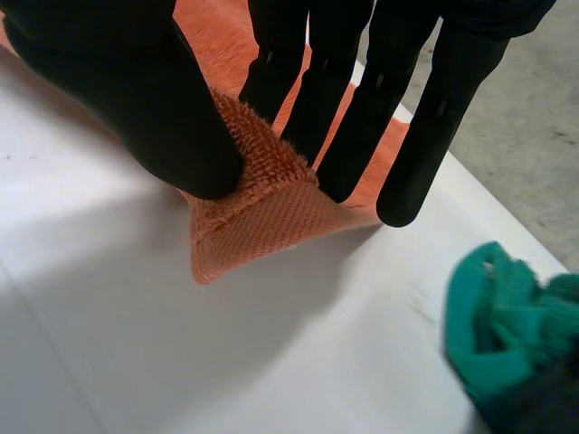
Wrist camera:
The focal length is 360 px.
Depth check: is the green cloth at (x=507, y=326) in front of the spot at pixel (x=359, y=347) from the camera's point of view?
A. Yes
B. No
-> B. No
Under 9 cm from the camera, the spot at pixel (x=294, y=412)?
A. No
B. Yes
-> A. No
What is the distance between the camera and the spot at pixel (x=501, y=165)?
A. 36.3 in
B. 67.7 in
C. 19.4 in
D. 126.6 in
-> C. 19.4 in
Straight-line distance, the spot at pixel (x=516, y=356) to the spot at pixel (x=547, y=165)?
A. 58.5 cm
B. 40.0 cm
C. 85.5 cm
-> B. 40.0 cm
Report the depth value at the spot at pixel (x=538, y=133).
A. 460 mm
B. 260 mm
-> A. 460 mm
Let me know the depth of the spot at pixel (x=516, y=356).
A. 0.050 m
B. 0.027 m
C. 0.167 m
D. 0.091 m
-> C. 0.167 m
